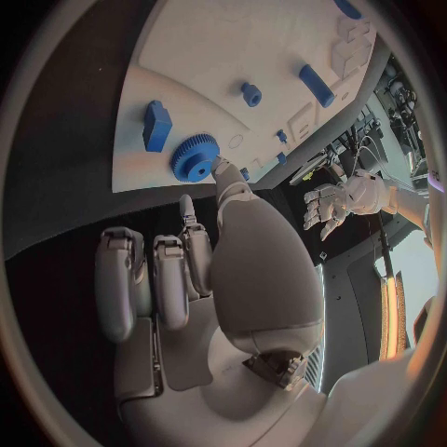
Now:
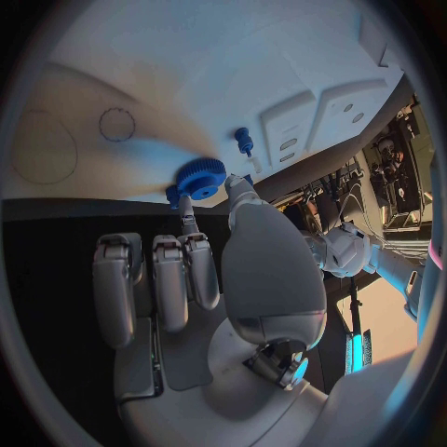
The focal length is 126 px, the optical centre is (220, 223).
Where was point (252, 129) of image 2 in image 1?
[285, 129]
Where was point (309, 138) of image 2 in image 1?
[315, 119]
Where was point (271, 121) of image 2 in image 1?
[293, 123]
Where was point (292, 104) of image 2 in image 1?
[302, 112]
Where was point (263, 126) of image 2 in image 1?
[289, 126]
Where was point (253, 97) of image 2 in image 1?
[285, 116]
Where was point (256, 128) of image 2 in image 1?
[286, 128]
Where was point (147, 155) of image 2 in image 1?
[239, 152]
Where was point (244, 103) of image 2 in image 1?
[281, 120]
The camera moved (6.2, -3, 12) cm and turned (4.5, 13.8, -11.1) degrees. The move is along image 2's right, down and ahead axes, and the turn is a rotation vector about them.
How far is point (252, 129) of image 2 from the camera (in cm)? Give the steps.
Same point in image 1: (285, 129)
Lens distortion: too large to triangulate
Depth by eye ≈ 10.9 cm
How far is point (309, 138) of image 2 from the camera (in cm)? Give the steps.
Same point in image 1: (315, 119)
Lens distortion: too large to triangulate
Depth by eye ≈ 13.7 cm
